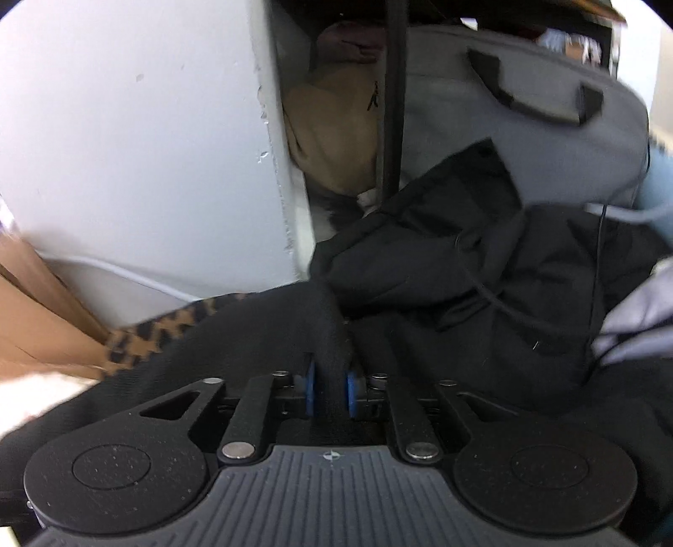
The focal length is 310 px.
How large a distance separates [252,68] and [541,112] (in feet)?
0.933

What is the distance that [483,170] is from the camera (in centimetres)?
29.3

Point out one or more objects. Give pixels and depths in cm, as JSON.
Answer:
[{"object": "grey bag", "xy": [526, 110], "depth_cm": 24.1}]

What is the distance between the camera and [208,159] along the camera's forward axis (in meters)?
0.173

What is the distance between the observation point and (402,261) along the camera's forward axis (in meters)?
0.237

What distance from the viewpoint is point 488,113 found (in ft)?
0.872

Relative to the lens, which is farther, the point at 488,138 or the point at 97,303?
the point at 488,138

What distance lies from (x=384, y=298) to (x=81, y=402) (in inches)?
8.50

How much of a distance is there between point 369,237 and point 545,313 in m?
0.164

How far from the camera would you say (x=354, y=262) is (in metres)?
0.244

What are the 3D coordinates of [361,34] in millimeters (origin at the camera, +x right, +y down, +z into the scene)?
(46, -396, 376)

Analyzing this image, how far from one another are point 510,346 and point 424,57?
0.974 ft

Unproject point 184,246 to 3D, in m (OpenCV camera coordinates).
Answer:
(-0.112, -0.028, 0.217)

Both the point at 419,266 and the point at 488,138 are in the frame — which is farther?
the point at 488,138

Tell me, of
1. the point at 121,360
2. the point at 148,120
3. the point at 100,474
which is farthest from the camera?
the point at 121,360

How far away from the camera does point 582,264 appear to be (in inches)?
8.07

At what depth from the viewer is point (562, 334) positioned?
0.191m

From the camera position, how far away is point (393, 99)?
0.267m
